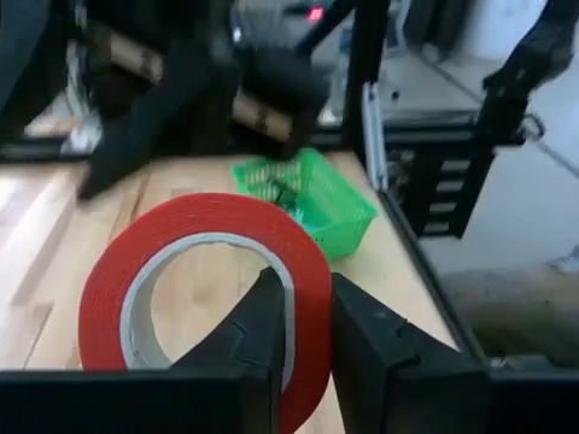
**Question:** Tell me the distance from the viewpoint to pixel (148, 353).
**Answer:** about 4.0 inches

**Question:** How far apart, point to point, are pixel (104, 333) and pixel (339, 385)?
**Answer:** about 2.3 inches

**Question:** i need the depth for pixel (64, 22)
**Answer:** about 6.5 inches

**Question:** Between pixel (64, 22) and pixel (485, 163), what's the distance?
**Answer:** about 29.7 inches

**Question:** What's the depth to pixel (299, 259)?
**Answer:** about 3.7 inches

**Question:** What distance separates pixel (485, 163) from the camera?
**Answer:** about 29.8 inches

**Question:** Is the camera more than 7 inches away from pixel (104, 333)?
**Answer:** no

